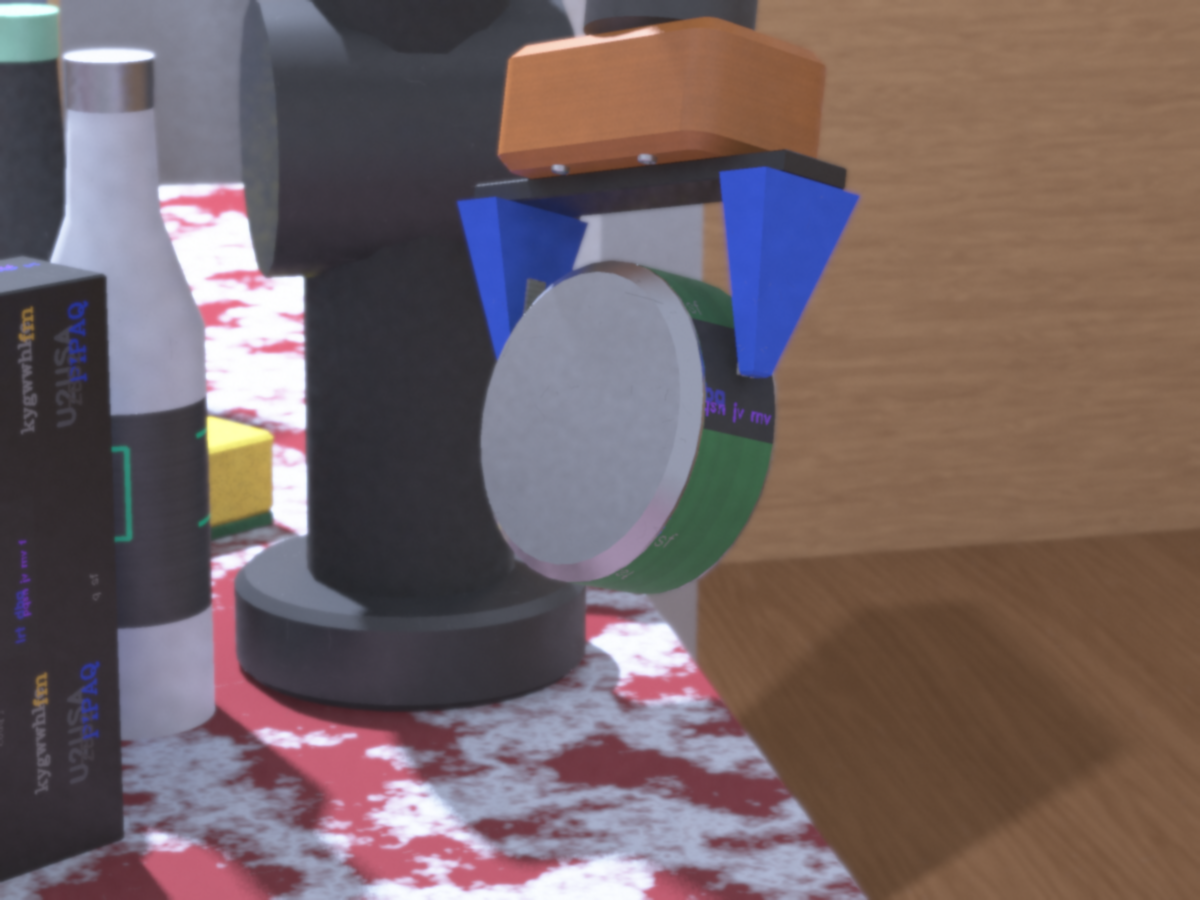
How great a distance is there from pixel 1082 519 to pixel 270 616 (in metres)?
3.429

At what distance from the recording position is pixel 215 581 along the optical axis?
4.211 ft

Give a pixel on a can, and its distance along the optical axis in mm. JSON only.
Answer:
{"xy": [626, 430], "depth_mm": 820}

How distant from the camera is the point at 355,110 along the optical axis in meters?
1.089

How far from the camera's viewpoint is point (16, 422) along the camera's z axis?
0.951 m

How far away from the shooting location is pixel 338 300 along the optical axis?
1.127 m

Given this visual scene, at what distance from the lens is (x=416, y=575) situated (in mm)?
1145

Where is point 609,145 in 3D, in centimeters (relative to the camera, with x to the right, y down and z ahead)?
(0.2, -7.9, 83.4)

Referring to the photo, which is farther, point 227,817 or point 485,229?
point 227,817

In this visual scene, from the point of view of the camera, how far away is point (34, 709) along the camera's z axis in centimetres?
97.6

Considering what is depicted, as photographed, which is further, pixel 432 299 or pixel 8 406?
pixel 432 299

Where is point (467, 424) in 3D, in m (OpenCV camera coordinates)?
(-0.047, -0.009, 1.138)

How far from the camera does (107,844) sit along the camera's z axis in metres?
1.008

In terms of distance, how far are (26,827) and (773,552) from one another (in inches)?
134.12

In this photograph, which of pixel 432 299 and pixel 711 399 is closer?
pixel 711 399

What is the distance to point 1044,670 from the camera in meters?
3.915

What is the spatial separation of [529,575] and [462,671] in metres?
0.060

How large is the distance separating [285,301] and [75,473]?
837 mm
